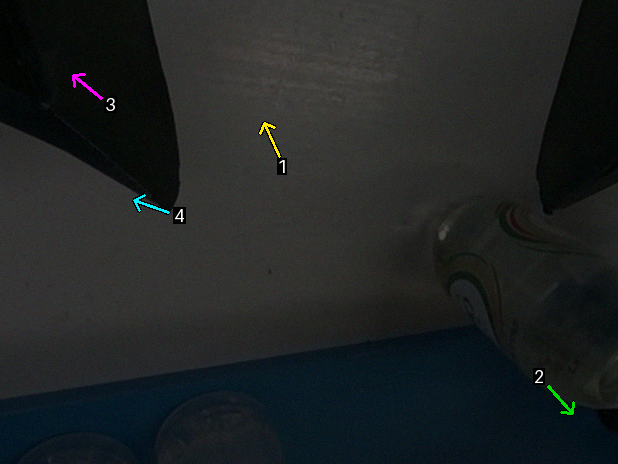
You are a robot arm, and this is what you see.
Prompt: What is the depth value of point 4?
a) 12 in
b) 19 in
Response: a

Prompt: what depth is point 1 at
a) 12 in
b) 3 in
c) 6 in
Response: a

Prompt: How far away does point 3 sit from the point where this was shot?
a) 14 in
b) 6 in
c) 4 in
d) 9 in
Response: c

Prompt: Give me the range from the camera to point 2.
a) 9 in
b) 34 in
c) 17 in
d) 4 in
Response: c

